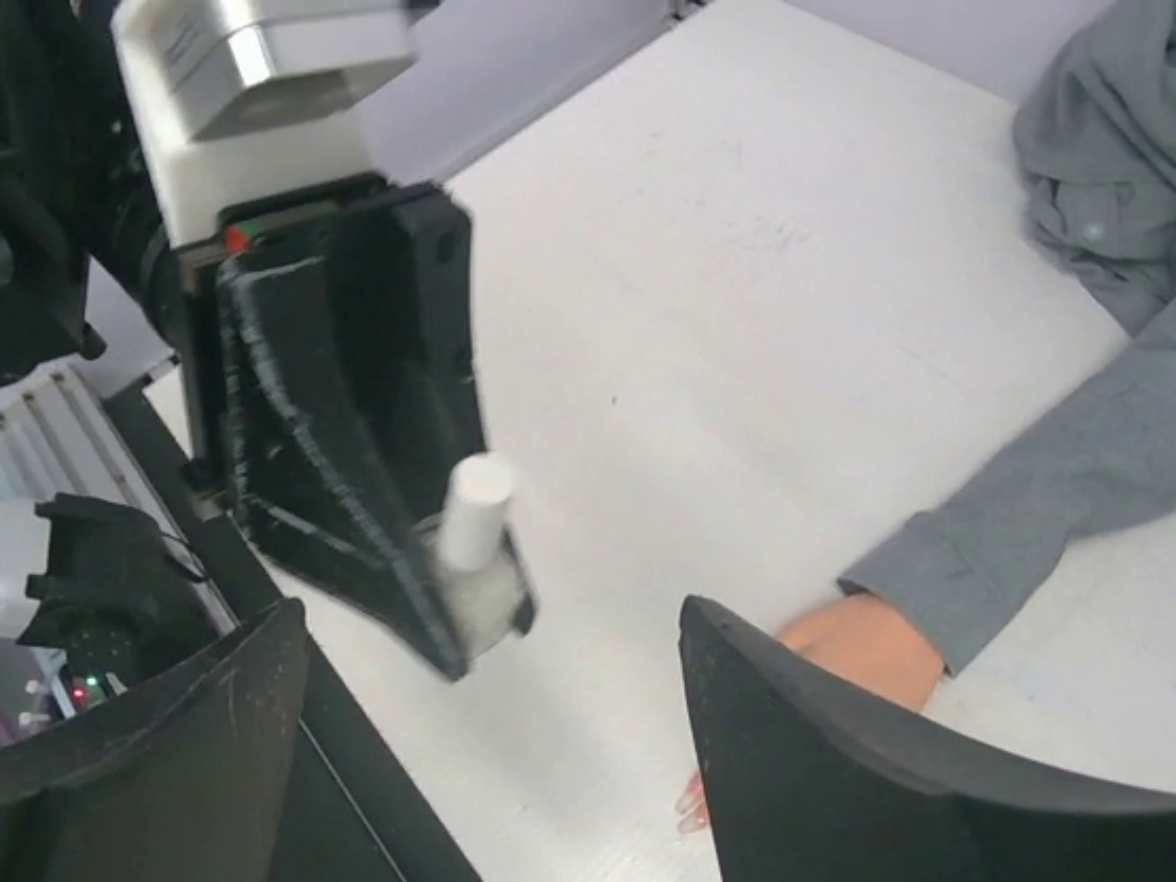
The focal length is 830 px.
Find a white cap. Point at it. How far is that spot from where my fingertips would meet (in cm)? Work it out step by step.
Where the fingertips would meet: at (492, 617), depth ≈ 14.9 cm
White cap: at (482, 488), depth ≈ 20.5 cm
Ahead = object depth - fingertip depth = 20.5 - 14.9 = 5.6 cm
Right of the fingertips ≈ -0.3 cm
Down from the fingertips ≈ -2.5 cm
Distance = sqrt(ahead^2 + right^2 + down^2) = sqrt(5.6^2 + (-0.3)^2 + (-2.5)^2) = 6.1 cm
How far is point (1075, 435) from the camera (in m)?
0.469
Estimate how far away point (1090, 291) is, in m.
0.567
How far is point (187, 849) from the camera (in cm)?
9.1
